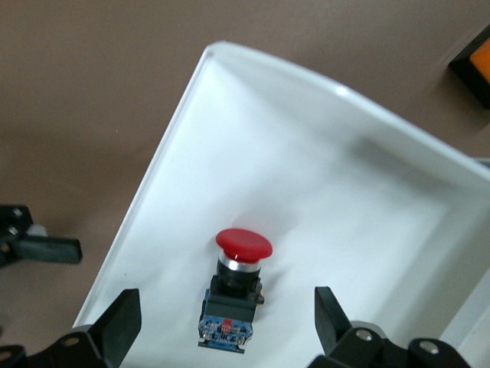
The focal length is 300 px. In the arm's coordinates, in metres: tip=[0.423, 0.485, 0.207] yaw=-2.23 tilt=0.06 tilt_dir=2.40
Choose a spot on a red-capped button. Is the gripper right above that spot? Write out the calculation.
Red-capped button: at (243, 245)
Where the gripper would land: (230, 264)
Error right in the image ≈ 0.009 m
Error up in the image ≈ 0.013 m
Image right, in the arm's axes = (cos(yaw), sin(yaw)) = (cos(-2.23), sin(-2.23)) = (-0.612, -0.790)
Image up, in the arm's axes = (-sin(yaw), cos(yaw)) = (0.790, -0.612)
Move = error right × image right + error up × image up = 0.009 × (-0.612, -0.790) + 0.013 × (0.790, -0.612) = (0.005, -0.015) m
Target = tip + move = (0.423, 0.485) + (0.005, -0.015) = (0.428, 0.470) m
Distance to move = √(0.005² + (-0.015)²) = 0.016 m
Lined up (within 0.02 m)? 0.016 < 0.02, so yes
